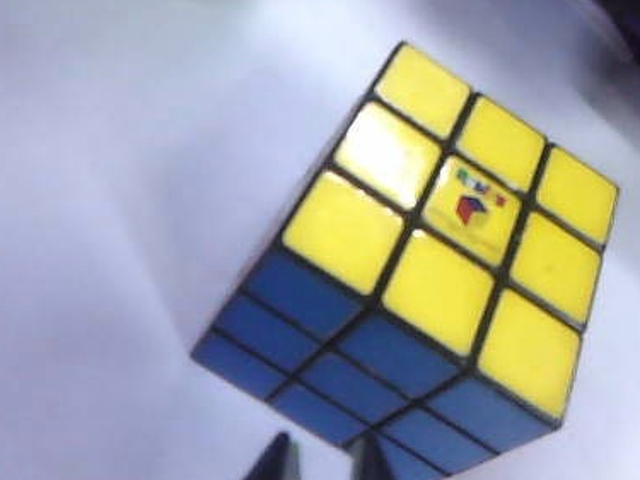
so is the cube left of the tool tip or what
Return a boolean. False
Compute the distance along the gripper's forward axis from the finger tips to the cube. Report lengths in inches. About 1.1 in
